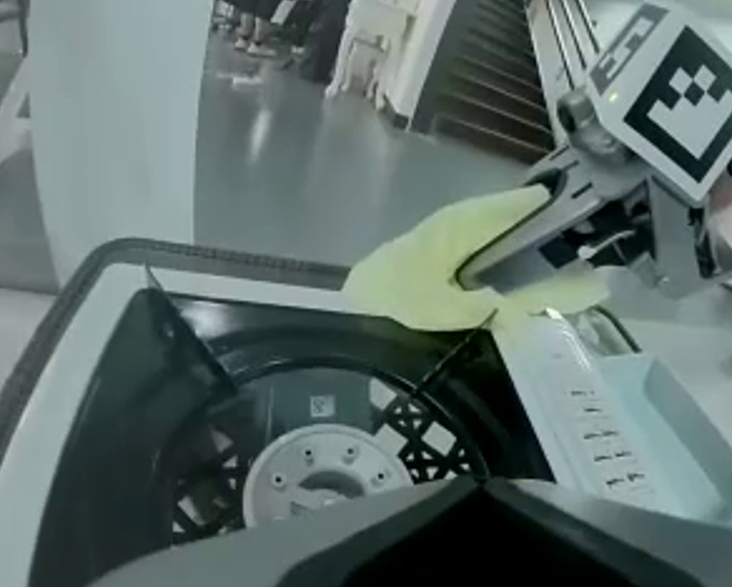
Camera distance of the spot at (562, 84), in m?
Maybe 2.837 meters.
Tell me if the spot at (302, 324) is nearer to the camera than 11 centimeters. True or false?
false
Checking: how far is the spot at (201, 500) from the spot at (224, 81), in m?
About 2.908 meters, straight-line.
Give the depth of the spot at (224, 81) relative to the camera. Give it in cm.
Somewhere near 243.6 centimeters.
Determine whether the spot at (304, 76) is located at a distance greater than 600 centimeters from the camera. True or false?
false
